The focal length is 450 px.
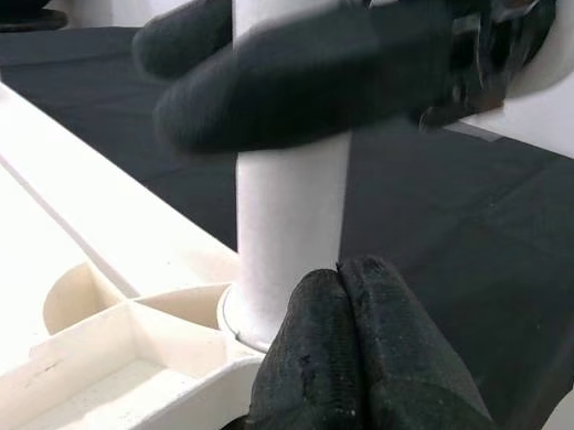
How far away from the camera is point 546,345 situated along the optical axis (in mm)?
247

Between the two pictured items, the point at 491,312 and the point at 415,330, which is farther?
the point at 491,312

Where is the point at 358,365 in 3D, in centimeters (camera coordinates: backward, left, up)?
(-6.3, -1.0, -2.2)

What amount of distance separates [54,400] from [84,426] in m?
0.016

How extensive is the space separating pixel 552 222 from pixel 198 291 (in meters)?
0.318

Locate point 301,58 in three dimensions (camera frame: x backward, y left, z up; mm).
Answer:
(-89, -3, 31)

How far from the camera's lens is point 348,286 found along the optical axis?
0.082 m

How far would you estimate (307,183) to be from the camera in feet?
0.426

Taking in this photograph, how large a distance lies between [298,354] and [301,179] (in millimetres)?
72

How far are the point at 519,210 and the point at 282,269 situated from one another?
305 mm

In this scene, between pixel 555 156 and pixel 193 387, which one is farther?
pixel 555 156

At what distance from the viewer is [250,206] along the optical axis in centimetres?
13.9

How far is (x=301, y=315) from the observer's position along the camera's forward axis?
7.3 cm

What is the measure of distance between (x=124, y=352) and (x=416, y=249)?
21.1 centimetres

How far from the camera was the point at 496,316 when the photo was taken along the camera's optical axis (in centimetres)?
25.5

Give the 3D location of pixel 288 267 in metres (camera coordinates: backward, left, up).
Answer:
(-0.143, 0.000, -0.017)

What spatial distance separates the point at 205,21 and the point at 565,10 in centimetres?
10.2

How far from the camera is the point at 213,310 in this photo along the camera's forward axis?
0.577 feet

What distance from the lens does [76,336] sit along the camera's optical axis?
15.9 cm

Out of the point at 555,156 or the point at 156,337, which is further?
the point at 555,156

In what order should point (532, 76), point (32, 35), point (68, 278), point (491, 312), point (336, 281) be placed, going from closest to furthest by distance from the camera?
1. point (336, 281)
2. point (532, 76)
3. point (68, 278)
4. point (491, 312)
5. point (32, 35)

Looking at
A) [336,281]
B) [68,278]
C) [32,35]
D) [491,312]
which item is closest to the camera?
[336,281]

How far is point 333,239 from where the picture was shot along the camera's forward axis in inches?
5.73
